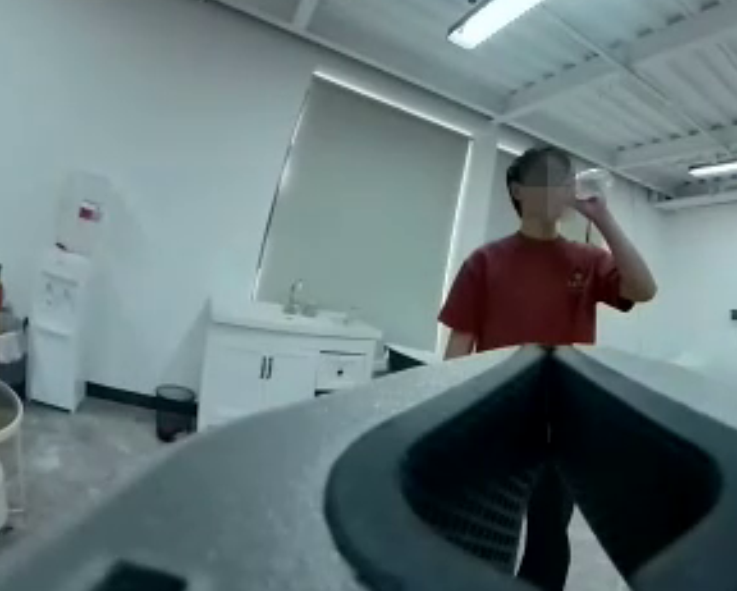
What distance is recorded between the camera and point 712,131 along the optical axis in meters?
2.403

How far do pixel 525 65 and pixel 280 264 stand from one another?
2.417 m

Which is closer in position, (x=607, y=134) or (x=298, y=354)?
(x=298, y=354)

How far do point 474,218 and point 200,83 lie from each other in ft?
8.124

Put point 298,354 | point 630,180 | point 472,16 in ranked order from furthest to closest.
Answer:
1. point 630,180
2. point 298,354
3. point 472,16

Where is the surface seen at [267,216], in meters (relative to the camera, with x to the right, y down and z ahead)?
(-0.744, -0.538, 2.976)

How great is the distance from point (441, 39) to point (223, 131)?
1.711 meters

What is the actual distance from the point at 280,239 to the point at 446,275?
1432mm

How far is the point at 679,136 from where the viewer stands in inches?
108.94

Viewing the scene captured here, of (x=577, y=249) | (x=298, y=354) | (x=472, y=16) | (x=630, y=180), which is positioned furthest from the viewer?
(x=630, y=180)

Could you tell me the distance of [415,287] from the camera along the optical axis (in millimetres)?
3461

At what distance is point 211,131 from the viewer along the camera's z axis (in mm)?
2724

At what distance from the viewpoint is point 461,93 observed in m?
2.953

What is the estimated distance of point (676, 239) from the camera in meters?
3.705

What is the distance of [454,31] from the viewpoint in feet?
6.054

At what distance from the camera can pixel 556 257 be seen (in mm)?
1036

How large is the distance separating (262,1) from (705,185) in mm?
4870

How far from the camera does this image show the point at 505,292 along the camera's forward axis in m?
1.081

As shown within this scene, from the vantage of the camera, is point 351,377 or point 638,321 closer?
point 351,377

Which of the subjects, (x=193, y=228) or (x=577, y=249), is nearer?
(x=577, y=249)

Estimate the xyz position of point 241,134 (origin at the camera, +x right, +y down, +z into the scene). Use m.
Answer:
(-0.968, -1.074, 2.800)

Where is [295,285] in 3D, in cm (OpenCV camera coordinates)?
(-50.2, -6.3, 292.9)

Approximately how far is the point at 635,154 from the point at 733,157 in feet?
3.588
